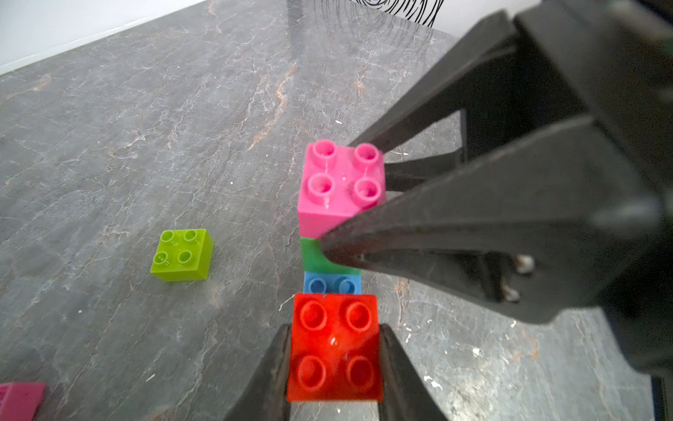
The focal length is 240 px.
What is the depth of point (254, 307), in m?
0.174
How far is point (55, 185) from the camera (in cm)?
21.6
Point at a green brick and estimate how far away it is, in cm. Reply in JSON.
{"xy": [181, 262], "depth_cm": 16.3}
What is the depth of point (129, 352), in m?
0.154
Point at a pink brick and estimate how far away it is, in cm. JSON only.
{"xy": [342, 177], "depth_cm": 8.9}
